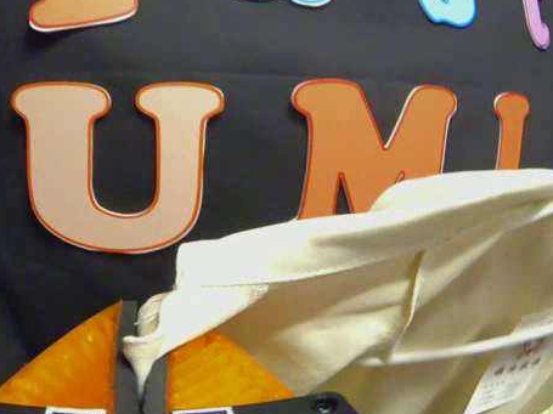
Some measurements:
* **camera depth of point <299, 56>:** 579 millimeters
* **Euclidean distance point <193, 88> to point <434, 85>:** 454 millimeters
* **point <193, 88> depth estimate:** 525 millimeters
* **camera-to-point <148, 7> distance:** 490 millimeters
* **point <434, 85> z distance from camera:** 665 millimeters
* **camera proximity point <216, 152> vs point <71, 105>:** point <71, 105>
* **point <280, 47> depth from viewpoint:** 566 millimeters
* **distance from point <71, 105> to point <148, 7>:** 213 millimeters
